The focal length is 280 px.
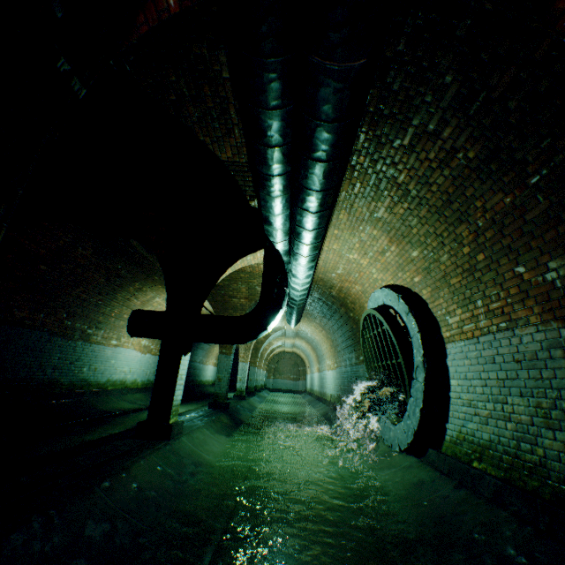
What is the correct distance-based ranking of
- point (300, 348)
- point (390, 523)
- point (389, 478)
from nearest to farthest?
point (390, 523) < point (389, 478) < point (300, 348)

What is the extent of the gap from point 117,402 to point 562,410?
1287 cm

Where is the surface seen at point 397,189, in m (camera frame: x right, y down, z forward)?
(1.79, -1.45, 4.39)

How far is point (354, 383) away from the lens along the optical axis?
1040 centimetres

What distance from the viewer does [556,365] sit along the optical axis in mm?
2717

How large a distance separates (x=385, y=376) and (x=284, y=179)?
4.91 meters

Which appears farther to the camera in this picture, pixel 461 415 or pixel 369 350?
pixel 369 350

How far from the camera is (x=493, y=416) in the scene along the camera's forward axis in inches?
138

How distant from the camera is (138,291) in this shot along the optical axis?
11.2m

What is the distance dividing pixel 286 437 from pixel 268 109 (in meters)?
8.41

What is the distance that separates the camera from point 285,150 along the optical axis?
11.5 feet

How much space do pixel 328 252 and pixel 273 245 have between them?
1949mm

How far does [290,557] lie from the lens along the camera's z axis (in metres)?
2.72

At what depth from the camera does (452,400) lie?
14.3 feet

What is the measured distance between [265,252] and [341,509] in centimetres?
466

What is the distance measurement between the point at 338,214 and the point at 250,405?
1100cm

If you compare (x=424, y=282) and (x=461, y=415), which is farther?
(x=424, y=282)

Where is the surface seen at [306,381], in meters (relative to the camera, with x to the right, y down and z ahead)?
(2.71, 11.10, 31.56)

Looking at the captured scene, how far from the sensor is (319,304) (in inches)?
463

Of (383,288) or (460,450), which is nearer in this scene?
(460,450)

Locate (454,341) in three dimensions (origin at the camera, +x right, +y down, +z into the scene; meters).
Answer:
(2.66, 0.91, 4.38)

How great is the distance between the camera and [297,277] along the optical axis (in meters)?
6.66

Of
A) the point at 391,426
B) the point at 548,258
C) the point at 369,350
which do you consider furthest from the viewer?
the point at 369,350
